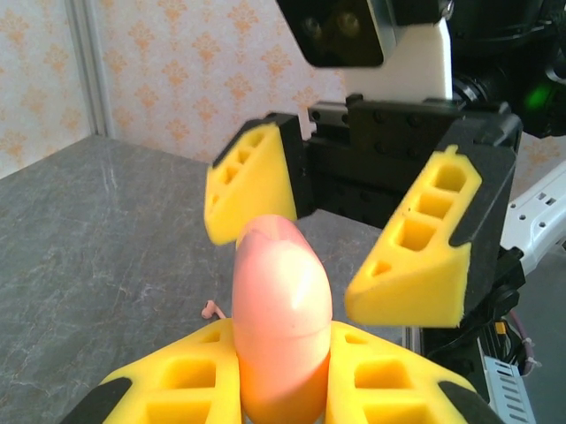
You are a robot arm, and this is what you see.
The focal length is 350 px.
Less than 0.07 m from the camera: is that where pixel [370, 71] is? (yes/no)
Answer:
no
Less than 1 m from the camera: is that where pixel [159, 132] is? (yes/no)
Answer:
yes
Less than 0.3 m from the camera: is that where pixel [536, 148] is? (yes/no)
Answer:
no
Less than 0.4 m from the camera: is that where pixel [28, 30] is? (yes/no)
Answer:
no
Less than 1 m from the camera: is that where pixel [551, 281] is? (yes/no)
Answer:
yes
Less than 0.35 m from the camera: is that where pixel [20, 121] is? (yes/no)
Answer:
no
